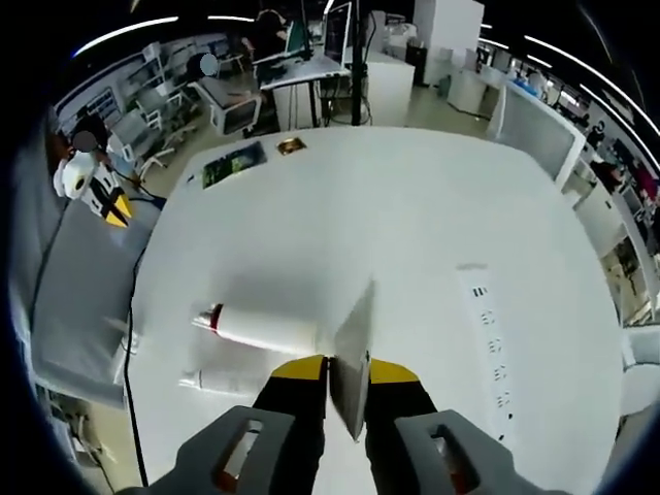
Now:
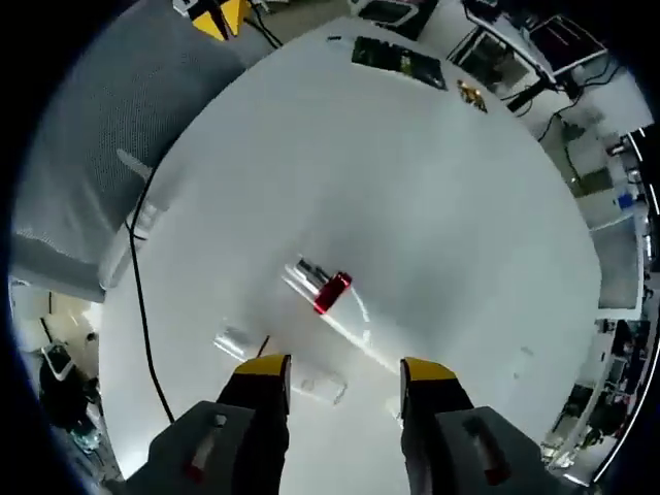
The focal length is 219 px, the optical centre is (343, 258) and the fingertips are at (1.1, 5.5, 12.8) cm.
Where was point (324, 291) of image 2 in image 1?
[211, 320]
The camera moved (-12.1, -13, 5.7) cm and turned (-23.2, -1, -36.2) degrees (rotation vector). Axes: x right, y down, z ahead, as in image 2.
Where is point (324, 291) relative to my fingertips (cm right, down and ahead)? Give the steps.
In image 1: (211, 320)
Lens distortion: noticeable, but triangulation still works here
Corrected for the turn = (211, 320) rotated by (23.2, 1, 36.2) degrees = (227, 143)
Shift in y = 143 - 291 = -148 px
Pixels from centre = 143 - 258 = -115 px
Depth = (focal length * move down - pixels from centre * move ahead) / shift = (219 * (-13) - (-115) * 5.7) / (-148) = (-2847 - (-655.5)) / (-148) = -2191.5 / (-148) = 14.8 cm
Right of the camera = (x - centre x) * depth / focal length = (324 - 343) * 14.8 / 219 = -1.3 cm
Down from the camera = (y - centre y) * depth / focal length = (291 - 258) * 14.8 / 219 = 2.2 cm
From the fingertips = (right, down, depth) - fingertips = (-1.3, 2.2, 14.8) - (1.1, 5.5, 12.8) = (-2.4, -3.3, 2.0) cm
If I closed now, would that point be between the fingertips? no
